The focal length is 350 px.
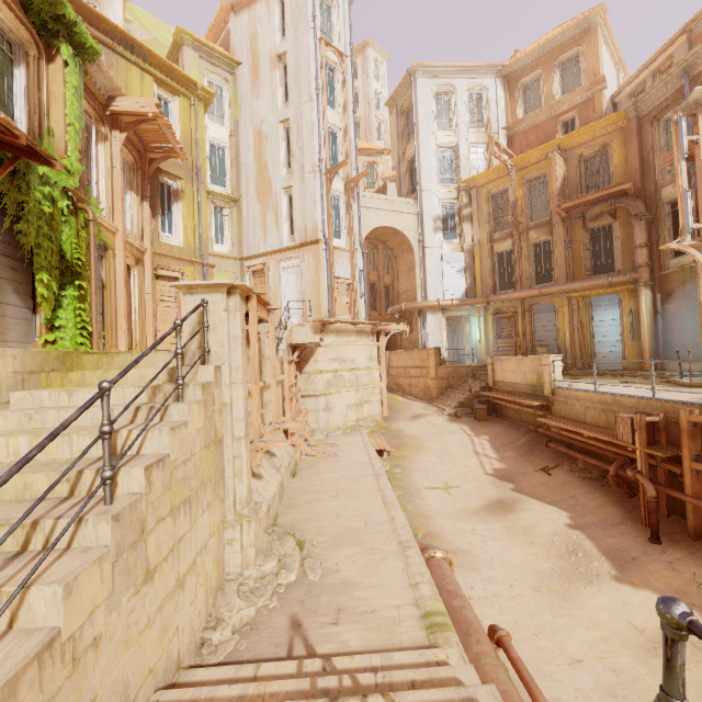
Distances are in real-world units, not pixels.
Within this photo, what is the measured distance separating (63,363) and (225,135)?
21189mm

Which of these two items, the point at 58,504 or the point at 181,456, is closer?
the point at 58,504

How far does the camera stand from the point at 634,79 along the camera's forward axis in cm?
2034

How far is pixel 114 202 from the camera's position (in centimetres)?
1200

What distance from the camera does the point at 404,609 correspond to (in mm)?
4625

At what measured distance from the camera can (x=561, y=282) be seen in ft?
65.5

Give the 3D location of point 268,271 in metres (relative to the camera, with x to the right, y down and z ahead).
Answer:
(-4.85, -4.66, 20.55)

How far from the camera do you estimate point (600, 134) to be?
1836cm

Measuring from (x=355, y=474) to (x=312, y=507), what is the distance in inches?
93.9

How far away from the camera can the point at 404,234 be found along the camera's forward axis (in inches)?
921

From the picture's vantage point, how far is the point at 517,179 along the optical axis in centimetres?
2162

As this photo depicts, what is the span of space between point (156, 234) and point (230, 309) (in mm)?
12144

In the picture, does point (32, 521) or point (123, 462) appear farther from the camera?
point (123, 462)

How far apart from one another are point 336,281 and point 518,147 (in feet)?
53.3

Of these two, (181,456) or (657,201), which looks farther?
(657,201)

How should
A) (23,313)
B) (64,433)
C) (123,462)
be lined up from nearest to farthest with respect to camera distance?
(123,462) → (64,433) → (23,313)

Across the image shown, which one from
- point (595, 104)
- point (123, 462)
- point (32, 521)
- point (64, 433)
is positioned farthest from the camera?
point (595, 104)

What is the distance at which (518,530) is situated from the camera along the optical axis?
8891 millimetres

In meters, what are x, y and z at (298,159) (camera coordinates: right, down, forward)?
(-2.91, -10.68, 19.59)

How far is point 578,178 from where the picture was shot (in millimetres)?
19250

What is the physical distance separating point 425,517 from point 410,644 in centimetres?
583

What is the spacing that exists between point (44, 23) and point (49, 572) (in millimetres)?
12886

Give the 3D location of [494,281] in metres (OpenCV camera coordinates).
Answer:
(9.36, -4.55, 22.95)
